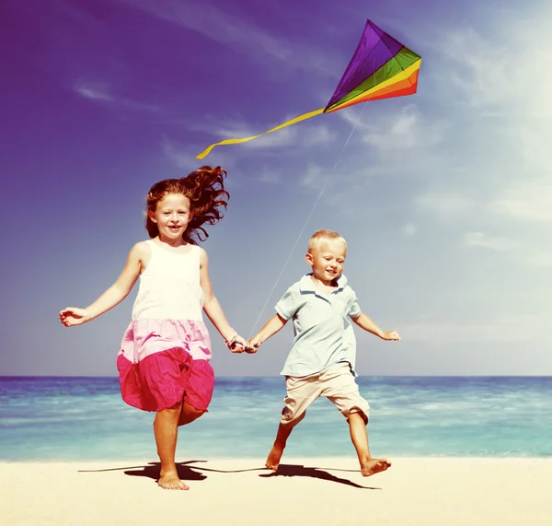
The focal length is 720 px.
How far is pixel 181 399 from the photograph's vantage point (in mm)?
4352

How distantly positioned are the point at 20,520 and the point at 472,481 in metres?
2.81

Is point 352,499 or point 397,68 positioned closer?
point 352,499

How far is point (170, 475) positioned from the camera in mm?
4262

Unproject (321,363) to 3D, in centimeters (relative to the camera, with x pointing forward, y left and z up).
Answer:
(472, -30, -66)

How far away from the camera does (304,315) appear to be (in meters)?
4.79

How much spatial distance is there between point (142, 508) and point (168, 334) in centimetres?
104

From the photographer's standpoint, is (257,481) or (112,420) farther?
(112,420)

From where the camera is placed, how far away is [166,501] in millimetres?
3914

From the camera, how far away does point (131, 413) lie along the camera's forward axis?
16375 millimetres

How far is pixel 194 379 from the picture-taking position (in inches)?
172

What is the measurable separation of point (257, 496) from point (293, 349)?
1056 millimetres

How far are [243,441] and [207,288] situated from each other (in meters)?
6.89

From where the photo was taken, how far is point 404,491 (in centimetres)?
432

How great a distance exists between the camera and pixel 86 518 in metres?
3.58

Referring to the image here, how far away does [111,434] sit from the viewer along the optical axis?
12367 mm

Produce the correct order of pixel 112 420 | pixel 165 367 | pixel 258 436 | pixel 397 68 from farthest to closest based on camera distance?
pixel 112 420, pixel 258 436, pixel 397 68, pixel 165 367

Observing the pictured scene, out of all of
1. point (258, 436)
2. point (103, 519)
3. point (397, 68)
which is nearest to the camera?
point (103, 519)

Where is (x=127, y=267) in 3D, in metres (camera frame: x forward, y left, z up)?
(4.50, 0.93, -0.03)

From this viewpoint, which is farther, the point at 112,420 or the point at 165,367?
the point at 112,420

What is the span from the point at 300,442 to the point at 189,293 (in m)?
6.41

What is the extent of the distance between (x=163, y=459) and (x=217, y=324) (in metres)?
0.92

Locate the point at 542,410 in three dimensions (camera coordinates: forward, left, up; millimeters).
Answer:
(18688, -6947, -3839)
